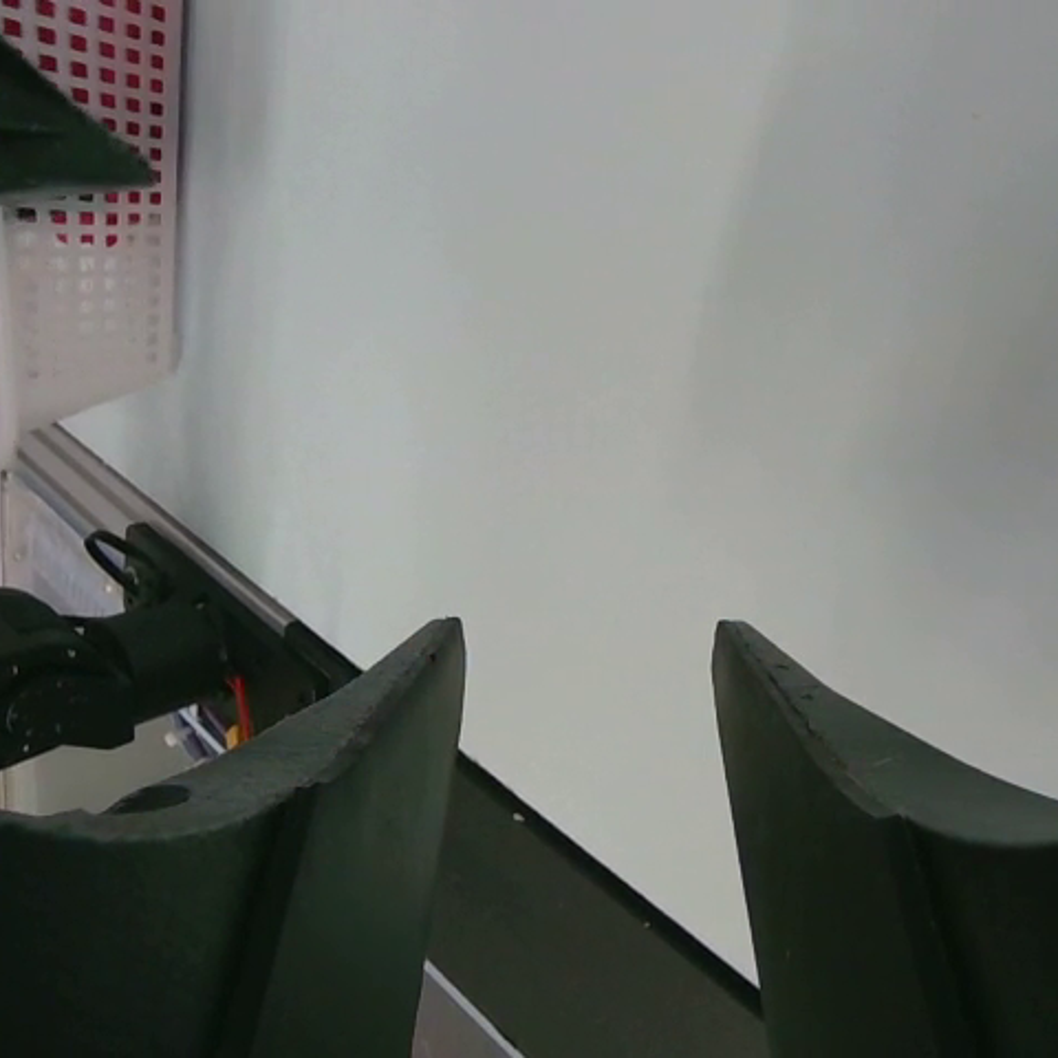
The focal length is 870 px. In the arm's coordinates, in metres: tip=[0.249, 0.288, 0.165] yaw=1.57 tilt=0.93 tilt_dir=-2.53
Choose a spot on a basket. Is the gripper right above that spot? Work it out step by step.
Basket: pixel (23, 320)
Spot straight below the gripper: (881, 525)
Offset right in the image ≈ -0.379 m
Offset up in the image ≈ 0.076 m
Image right, in the arm's axes = (cos(yaw), sin(yaw)) = (cos(1.57), sin(1.57)) = (0.001, 1.000)
Image up, in the arm's axes = (-sin(yaw), cos(yaw)) = (-1.000, 0.001)
Move = offset right × image right + offset up × image up = -0.379 × (0.001, 1.000) + 0.076 × (-1.000, 0.001) = (-0.076, -0.379) m
New position = tip + move = (0.249, 0.288) + (-0.076, -0.379) = (0.173, -0.091) m
Distance to move = √((-0.076)² + (-0.379)²) = 0.387 m
Lined up (within 0.02 m)? 0.387 ≥ 0.02, so no
